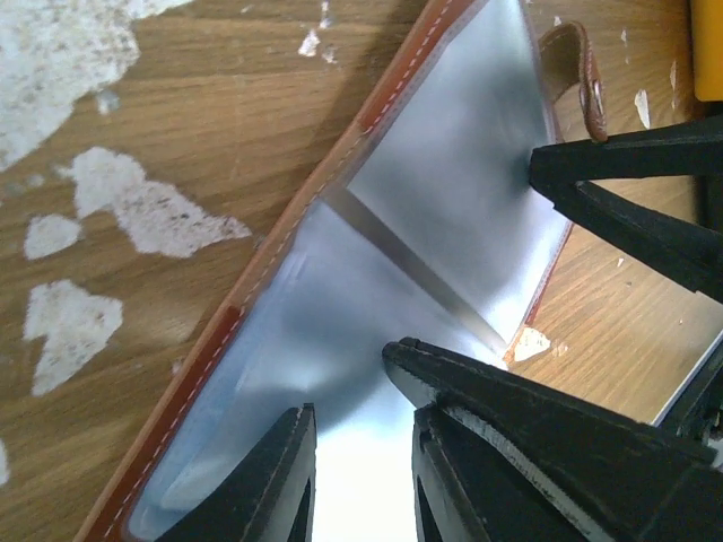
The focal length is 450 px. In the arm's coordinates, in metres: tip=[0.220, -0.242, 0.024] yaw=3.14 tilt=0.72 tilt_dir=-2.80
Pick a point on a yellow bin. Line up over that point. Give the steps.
Yellow bin: pixel (704, 53)
Spot straight below the gripper: (326, 409)
Gap right in the picture ≈ 0.211 m
Gap up in the picture ≈ 0.107 m
Picture right, in the arm's axes = (cos(yaw), sin(yaw)) = (cos(3.14), sin(3.14)) = (-1.000, 0.002)
Picture up, in the arm's axes = (-sin(yaw), cos(yaw)) = (-0.002, -1.000)
Move = gap right × picture right + gap up × picture up = 0.211 × (-1.000, 0.002) + 0.107 × (-0.002, -1.000) = (-0.211, -0.107) m
Target = tip + move = (0.220, -0.242) + (-0.211, -0.107) = (0.009, -0.349) m
Length of the move = √((-0.211)² + (-0.107)²) = 0.237 m
Lined up before moving (within 0.02 m)? 0.237 ≥ 0.02, so no
